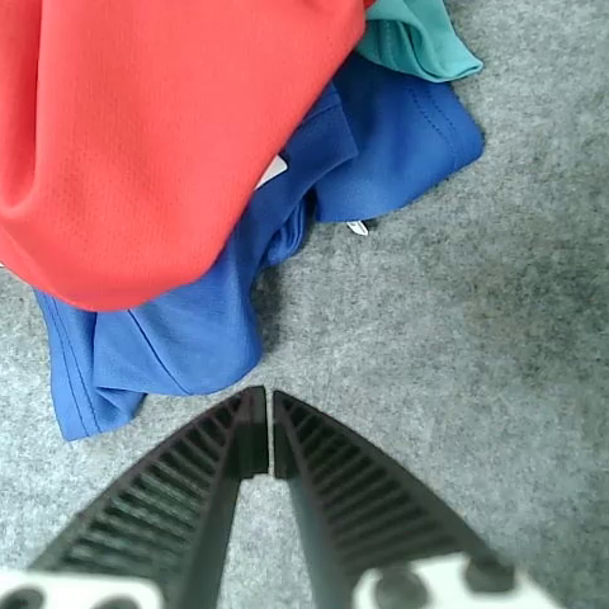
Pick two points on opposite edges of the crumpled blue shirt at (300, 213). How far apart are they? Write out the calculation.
Actual span ≈ 21.6 cm
Endpoints: (53, 398), (456, 98)
Span in pixels = √((456 - 53)² + (398 - 98)²) = 502 px
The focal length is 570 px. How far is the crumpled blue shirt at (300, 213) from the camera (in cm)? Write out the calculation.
Distance = focal length × actual span / span in pixels = 570 × 21.6 / 502 = 24.5 cm
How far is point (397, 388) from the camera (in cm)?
23.9
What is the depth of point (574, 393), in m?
0.226
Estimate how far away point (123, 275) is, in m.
0.146
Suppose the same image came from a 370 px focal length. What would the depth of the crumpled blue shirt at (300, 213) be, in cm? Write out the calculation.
Distance = focal length × actual span / span in pixels = 370 × 21.6 / 502 = 15.9 cm
